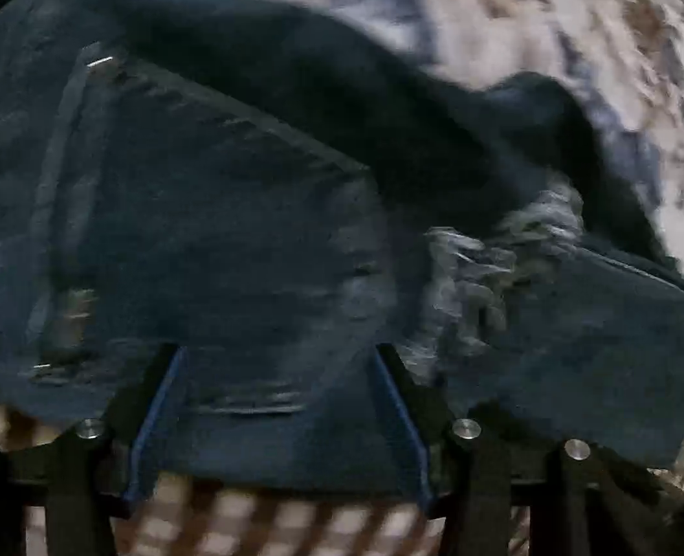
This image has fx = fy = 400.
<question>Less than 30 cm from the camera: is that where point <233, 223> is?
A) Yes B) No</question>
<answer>A) Yes</answer>
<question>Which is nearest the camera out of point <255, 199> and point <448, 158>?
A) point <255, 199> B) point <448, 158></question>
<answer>A) point <255, 199></answer>
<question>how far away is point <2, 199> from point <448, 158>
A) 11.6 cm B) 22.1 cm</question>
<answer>B) 22.1 cm</answer>
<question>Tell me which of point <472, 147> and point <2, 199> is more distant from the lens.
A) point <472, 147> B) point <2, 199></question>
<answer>A) point <472, 147></answer>
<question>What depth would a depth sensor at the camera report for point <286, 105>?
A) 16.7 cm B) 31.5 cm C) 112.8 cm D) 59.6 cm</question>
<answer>A) 16.7 cm</answer>
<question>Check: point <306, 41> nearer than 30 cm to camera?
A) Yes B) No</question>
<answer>A) Yes</answer>
